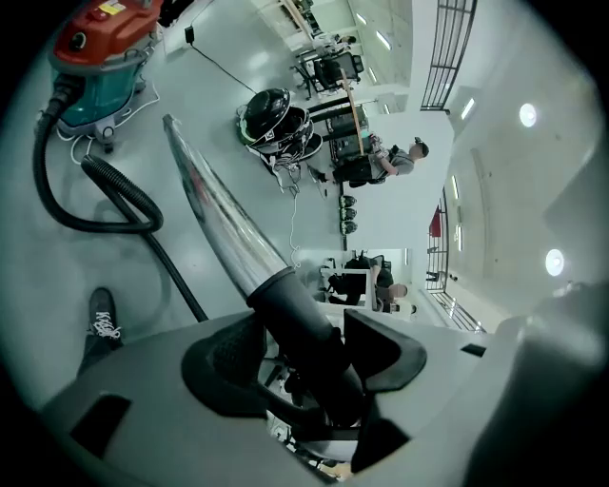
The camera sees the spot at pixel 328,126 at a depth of 330.0 cm.
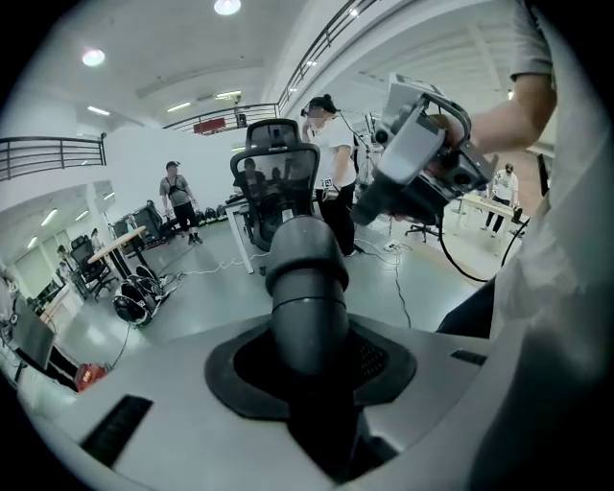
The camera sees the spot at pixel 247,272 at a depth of 158.4 cm.
